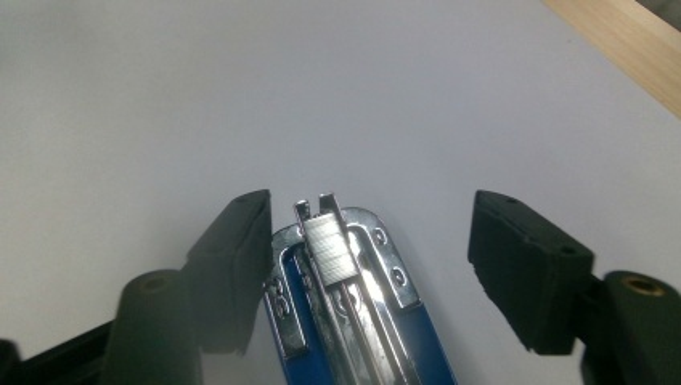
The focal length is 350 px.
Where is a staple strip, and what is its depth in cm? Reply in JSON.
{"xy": [330, 244], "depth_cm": 11.8}
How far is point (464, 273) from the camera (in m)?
0.148
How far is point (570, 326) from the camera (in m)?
0.069
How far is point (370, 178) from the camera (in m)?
0.171
